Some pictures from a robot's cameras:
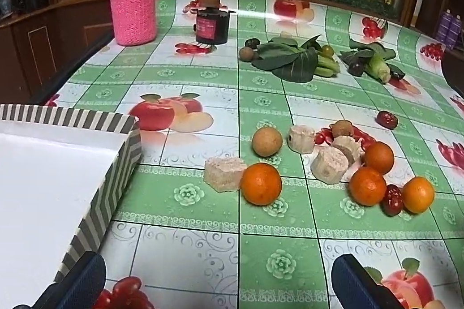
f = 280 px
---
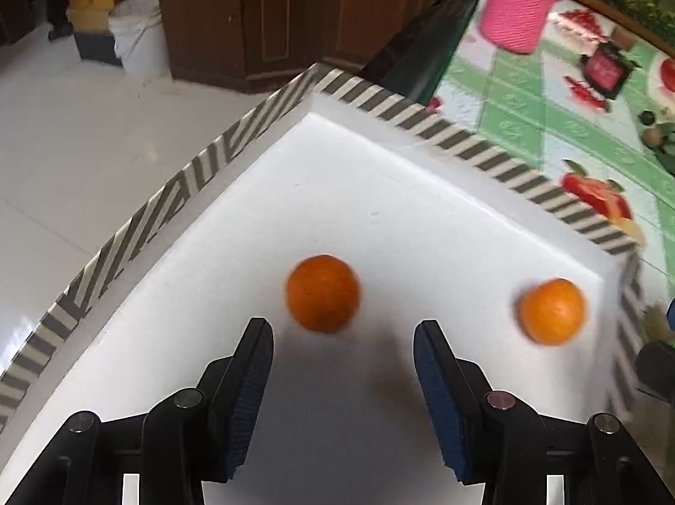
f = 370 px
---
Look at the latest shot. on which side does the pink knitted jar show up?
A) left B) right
B) right
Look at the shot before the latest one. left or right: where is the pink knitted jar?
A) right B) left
B) left
